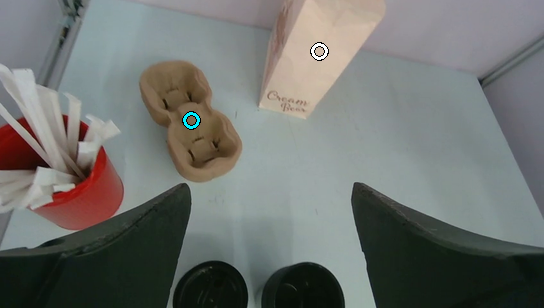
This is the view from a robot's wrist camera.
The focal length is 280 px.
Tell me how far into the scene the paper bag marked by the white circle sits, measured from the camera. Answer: roughly 45.0 centimeters
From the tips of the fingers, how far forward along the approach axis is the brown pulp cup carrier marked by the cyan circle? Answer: roughly 24.5 centimeters
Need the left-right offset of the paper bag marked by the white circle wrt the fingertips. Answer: right by 7.7 centimeters
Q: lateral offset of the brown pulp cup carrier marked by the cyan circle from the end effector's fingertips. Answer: left by 13.0 centimeters
